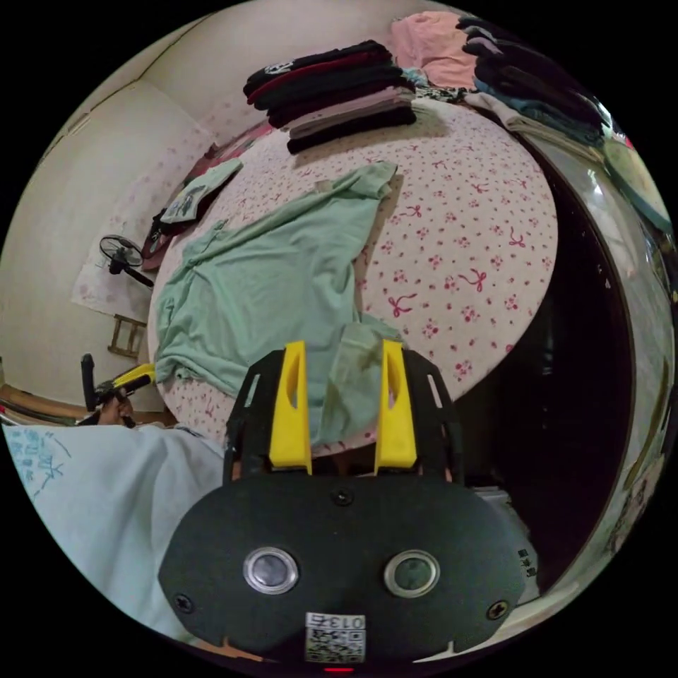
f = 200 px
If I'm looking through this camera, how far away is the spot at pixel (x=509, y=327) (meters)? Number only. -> 0.164
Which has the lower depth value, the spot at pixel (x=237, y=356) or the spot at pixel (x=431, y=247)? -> spot at pixel (x=431, y=247)
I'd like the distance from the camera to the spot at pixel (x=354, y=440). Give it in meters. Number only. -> 0.202
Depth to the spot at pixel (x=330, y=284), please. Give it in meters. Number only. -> 0.246
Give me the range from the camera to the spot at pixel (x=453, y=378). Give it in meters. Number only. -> 0.178
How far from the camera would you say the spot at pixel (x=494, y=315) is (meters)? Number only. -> 0.172
